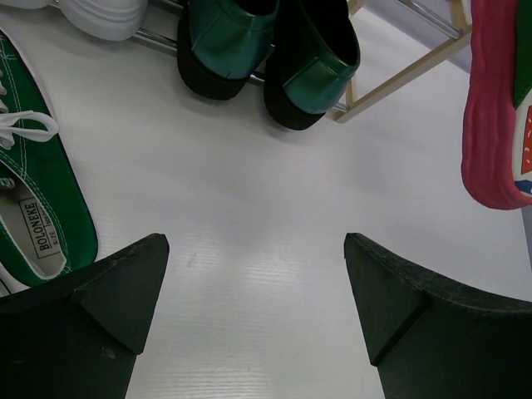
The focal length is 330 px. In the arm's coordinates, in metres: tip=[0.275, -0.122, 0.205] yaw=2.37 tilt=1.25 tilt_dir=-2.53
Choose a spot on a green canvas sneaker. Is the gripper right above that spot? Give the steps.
Green canvas sneaker: pixel (48, 240)
Going straight down, the gripper lands at: (162, 275)
Offset right in the image ≈ -0.096 m
Offset up in the image ≈ 0.021 m
Image right, in the arm's axes = (cos(yaw), sin(yaw)) = (cos(2.37), sin(2.37)) = (-0.717, 0.697)
Image up, in the arm's axes = (-sin(yaw), cos(yaw)) = (-0.697, -0.717)
Move = offset right × image right + offset up × image up = -0.096 × (-0.717, 0.697) + 0.021 × (-0.697, -0.717) = (0.054, -0.082) m
Goal = tip + move = (0.275, -0.122) + (0.054, -0.082) = (0.329, -0.204) m
Distance to move = √(0.054² + (-0.082)²) = 0.098 m
Lined up (within 0.02 m)? 0.098 ≥ 0.02, so no
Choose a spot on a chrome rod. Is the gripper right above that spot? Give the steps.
Chrome rod: pixel (442, 28)
Going straight down, the gripper lands at: (162, 275)
Offset right in the image ≈ 0.201 m
Offset up in the image ≈ 0.225 m
Image right, in the arm's axes = (cos(yaw), sin(yaw)) = (cos(2.37), sin(2.37)) = (-0.717, 0.697)
Image up, in the arm's axes = (-sin(yaw), cos(yaw)) = (-0.697, -0.717)
Move = offset right × image right + offset up × image up = 0.201 × (-0.717, 0.697) + 0.225 × (-0.697, -0.717) = (-0.301, -0.021) m
Goal = tip + move = (0.275, -0.122) + (-0.301, -0.021) = (-0.026, -0.143) m
Distance to move = √((-0.301)² + (-0.021)²) = 0.302 m
Lined up (within 0.02 m)? 0.302 ≥ 0.02, so no
